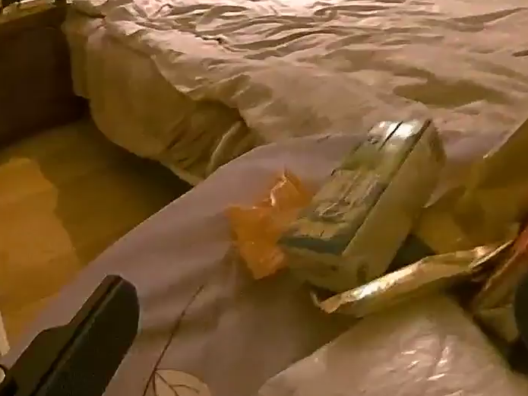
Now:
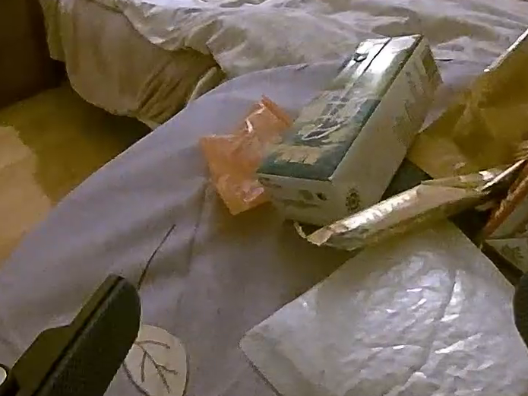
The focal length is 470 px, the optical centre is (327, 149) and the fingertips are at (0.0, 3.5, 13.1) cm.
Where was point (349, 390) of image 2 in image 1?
out of view
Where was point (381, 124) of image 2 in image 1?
[389, 204]
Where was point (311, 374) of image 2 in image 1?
out of view
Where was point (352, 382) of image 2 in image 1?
out of view
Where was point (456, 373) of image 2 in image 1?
out of view
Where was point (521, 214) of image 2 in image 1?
[506, 288]
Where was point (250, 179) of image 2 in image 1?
[272, 247]
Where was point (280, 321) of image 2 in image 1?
[295, 373]
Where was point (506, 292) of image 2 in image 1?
[489, 354]
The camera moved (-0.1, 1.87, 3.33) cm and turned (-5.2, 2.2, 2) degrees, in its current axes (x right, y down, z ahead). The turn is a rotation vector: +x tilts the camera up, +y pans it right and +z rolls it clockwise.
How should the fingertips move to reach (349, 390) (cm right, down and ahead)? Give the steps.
Match in image 1: out of view, so can't triangulate
Depth ~ 15.5 cm
Right of the camera ~ 0.8 cm
Down from the camera ~ 8.8 cm
From the fingertips = (right, down, depth) - fingertips = (0.8, 8.8, 15.5) - (0.0, 3.5, 13.1) = (0.8, 5.3, 2.4) cm
Between the fingers? no
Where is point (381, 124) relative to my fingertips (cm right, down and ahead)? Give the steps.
Match in image 1: (389, 204)
Lens distortion: small
Without the rotation = (389, 204) rotated by (5.2, -2.2, -2) degrees = (372, 159)
Disparity in y = 159 - 124 = 35 px
Pixels from centre = 159 - 149 = 10 px
Depth = (focal length * move down - pixels from centre * move ahead) / disparity = (470 * 1.87 - 10 * 3.33) / 35 = (878.9 - 33.3) / 35 = 845.6 / 35 = 24.2 cm
Right of the camera = (x - centre x) * depth / focal length = (381 - 327) * 24.2 / 470 = 2.8 cm
Down from the camera = (y - centre y) * depth / focal length = (124 - 149) * 24.2 / 470 = -1.3 cm
From the fingertips = (right, down, depth) - fingertips = (2.8, -1.3, 24.2) - (0.0, 3.5, 13.1) = (2.8, -4.8, 11.1) cm
Between the fingers? no
